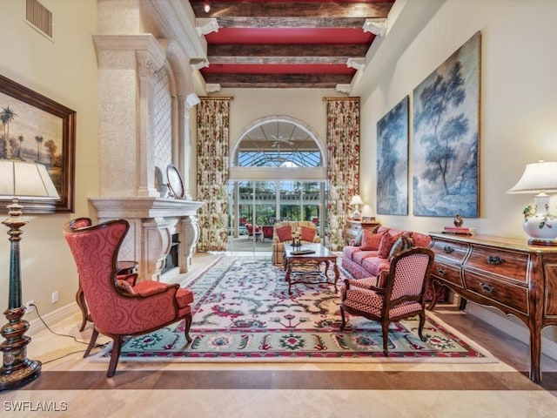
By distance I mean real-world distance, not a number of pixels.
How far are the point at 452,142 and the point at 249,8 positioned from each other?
4.31 metres

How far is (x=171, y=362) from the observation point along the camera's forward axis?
227 cm

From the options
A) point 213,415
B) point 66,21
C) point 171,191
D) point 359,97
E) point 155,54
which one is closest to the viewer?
point 213,415

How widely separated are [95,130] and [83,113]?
27 cm

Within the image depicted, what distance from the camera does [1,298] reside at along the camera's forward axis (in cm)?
248

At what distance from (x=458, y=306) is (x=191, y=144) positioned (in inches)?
285

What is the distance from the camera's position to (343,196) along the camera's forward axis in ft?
25.6

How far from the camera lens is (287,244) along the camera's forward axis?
5355 mm

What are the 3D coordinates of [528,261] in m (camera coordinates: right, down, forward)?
(1.97, 0.41, 2.02)

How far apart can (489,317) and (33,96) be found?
5.68m

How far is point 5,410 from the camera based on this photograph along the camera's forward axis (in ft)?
5.71

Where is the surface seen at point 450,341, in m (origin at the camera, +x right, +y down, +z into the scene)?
(1.75, 1.35, 2.60)

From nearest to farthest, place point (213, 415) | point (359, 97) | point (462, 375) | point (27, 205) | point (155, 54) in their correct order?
point (213, 415) < point (462, 375) < point (27, 205) < point (155, 54) < point (359, 97)

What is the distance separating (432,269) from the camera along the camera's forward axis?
3.23 meters

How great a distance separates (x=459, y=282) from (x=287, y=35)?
5834mm

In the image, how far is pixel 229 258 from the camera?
22.5 feet

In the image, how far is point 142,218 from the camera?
3875 mm

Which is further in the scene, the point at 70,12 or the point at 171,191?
the point at 171,191

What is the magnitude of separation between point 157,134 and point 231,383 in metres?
4.24

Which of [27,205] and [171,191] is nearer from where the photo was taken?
[27,205]

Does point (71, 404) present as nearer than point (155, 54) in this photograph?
Yes

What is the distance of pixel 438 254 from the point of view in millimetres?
3104

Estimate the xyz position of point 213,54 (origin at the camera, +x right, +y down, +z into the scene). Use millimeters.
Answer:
(-1539, -3668, 6082)
